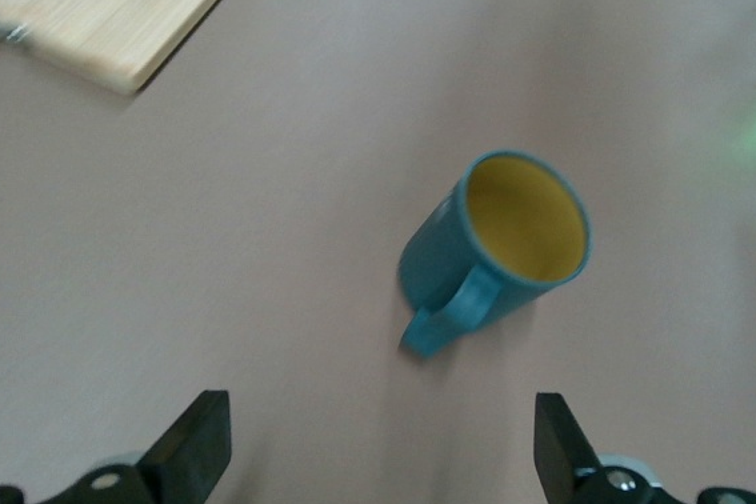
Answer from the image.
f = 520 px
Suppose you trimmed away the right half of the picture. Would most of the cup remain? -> no
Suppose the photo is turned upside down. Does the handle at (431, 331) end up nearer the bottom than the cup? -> no
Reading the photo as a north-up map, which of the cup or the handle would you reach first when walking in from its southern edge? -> the handle
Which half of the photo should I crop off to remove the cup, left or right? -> right
